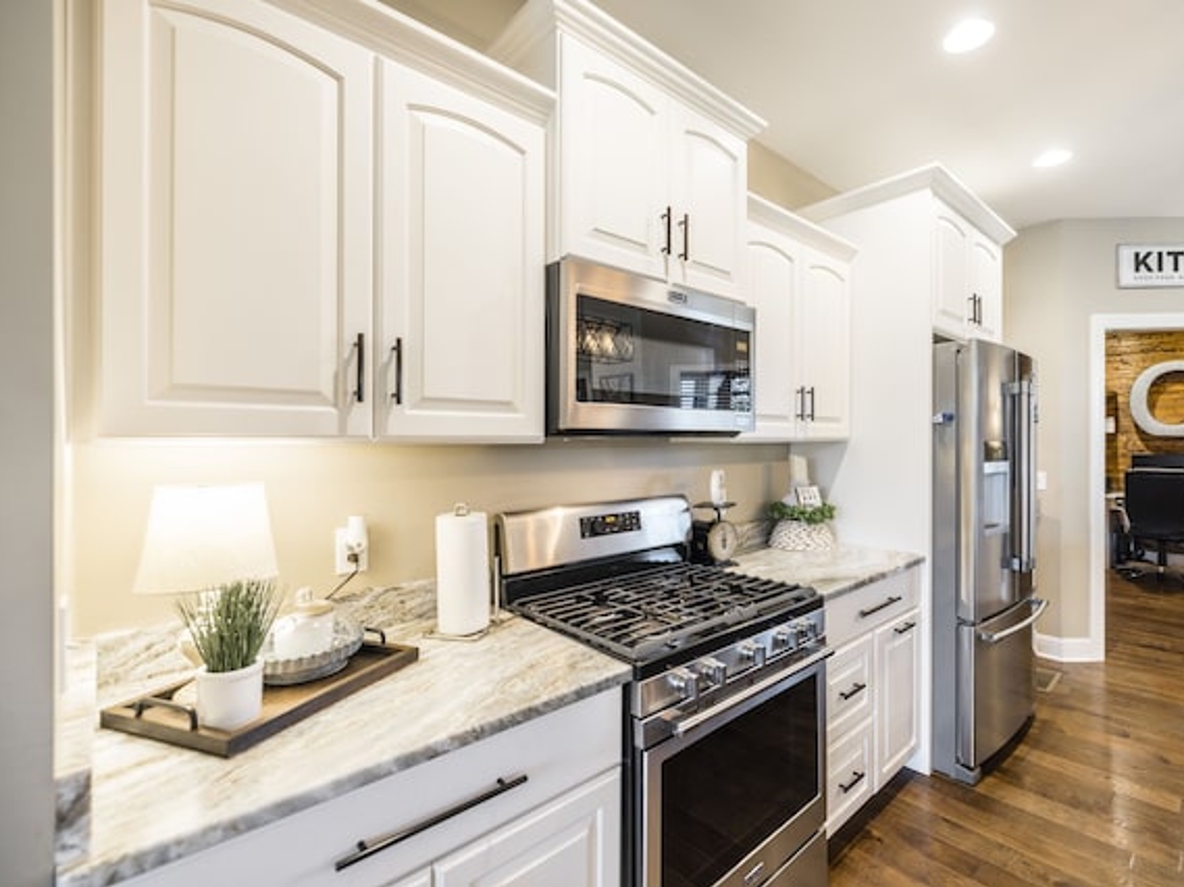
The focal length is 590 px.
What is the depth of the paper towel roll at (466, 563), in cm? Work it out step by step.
Edges: (462, 505), (464, 637)
Actual size ~ 31.0 cm
Apparent size = sqrt((464 - 462)**2 + (637 - 505)**2) = 132 px
Depth = focal length * actual size / apparent size = 590 * 31.0 / 132 = 138.6 cm
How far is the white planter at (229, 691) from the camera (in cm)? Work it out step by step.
Edges: (260, 659), (199, 725)
Actual size ~ 14.0 cm
Apparent size = sqrt((260 - 199)**2 + (725 - 659)**2) = 90 px
Depth = focal length * actual size / apparent size = 590 * 14.0 / 90 = 91.8 cm
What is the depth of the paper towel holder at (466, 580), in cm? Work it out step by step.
Edges: (465, 504), (462, 640)
Actual size ~ 32.9 cm
Apparent size = sqrt((465 - 462)**2 + (640 - 504)**2) = 136 px
Depth = focal length * actual size / apparent size = 590 * 32.9 / 136 = 142.7 cm
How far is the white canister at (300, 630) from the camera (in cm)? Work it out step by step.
Edges: (269, 633), (334, 633)
Actual size ~ 12.3 cm
Apparent size = 334 - 269 = 65 px
Depth = focal length * actual size / apparent size = 590 * 12.3 / 65 = 111.6 cm
